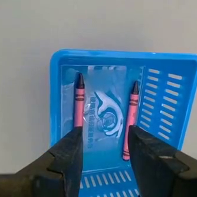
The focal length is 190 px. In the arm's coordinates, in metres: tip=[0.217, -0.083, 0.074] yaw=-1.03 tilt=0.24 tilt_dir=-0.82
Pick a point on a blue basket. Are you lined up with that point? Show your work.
Blue basket: at (187, 95)
Going straight down, the gripper lands at: (79, 100)
Gap right in the picture ≈ 0.079 m
Gap up in the picture ≈ 0.012 m
Picture right, in the arm's axes = (cos(yaw), sin(yaw)) = (cos(-1.03), sin(-1.03)) = (0.515, -0.857)
Picture up, in the arm's axes = (-sin(yaw), cos(yaw)) = (0.857, 0.515)
Move = gap right * picture right + gap up * picture up = 0.079 * (0.515, -0.857) + 0.012 * (0.857, 0.515) = (0.051, -0.062) m
Target = tip + move = (0.217, -0.083) + (0.051, -0.062) = (0.268, -0.145) m
Length of the move = sqrt(0.051^2 + (-0.062)^2) = 0.080 m
Lined up (within 0.02 m)? 0.080 >= 0.02, so no
